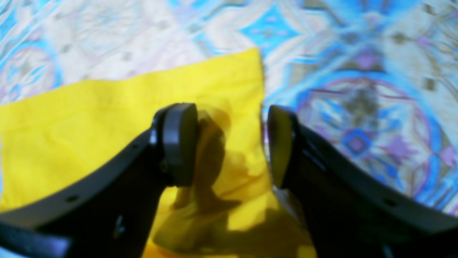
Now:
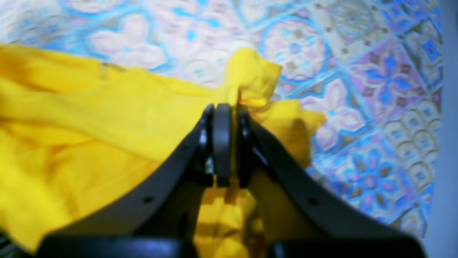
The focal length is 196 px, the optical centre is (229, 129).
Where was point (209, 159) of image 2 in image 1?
on the gripper
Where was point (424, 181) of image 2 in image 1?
out of view
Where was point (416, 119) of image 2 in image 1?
out of view
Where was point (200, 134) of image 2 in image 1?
on the gripper
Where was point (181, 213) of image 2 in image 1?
on the gripper
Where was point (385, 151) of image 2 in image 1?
out of view
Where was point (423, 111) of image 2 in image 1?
out of view
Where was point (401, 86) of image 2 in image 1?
out of view
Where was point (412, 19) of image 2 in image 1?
out of view
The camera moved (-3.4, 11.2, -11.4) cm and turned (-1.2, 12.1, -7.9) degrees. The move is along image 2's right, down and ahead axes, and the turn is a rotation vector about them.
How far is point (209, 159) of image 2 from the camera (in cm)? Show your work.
Same point in image 1: it moves with the camera, so can't triangulate
Depth by eye ≈ 9.2 cm
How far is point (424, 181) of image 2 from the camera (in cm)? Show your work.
Same point in image 1: out of view, so can't triangulate
Depth by eye ≈ 23.4 cm
